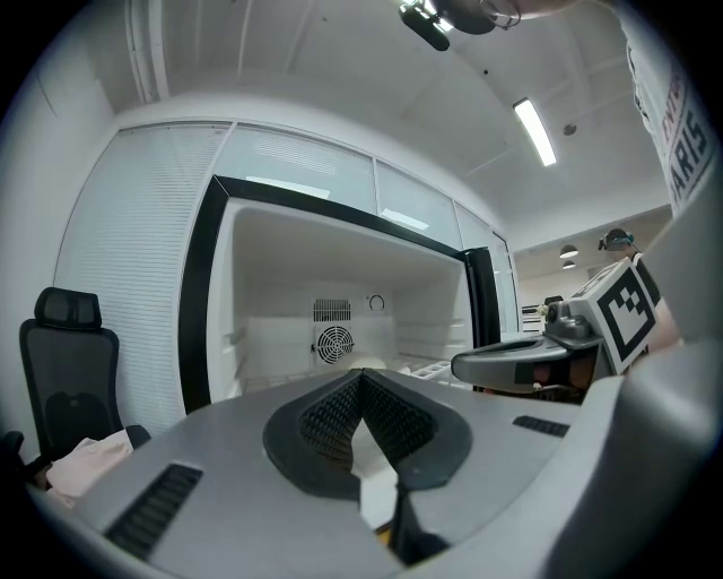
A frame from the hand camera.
camera depth of the fan @ x=334, y=340 - 33 centimetres.
the spot at x=323, y=359 range from camera - 32 centimetres.
farther of the spot at x=455, y=139 and the spot at x=358, y=201 - The spot at x=455, y=139.
